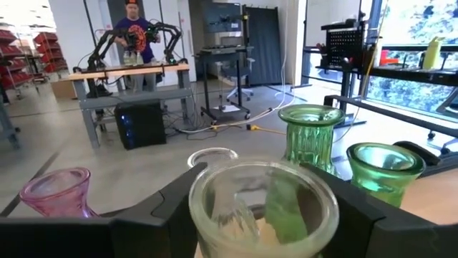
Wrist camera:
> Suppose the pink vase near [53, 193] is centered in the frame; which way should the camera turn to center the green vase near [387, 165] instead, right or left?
Right
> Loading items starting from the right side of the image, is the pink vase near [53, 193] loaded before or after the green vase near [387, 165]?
After
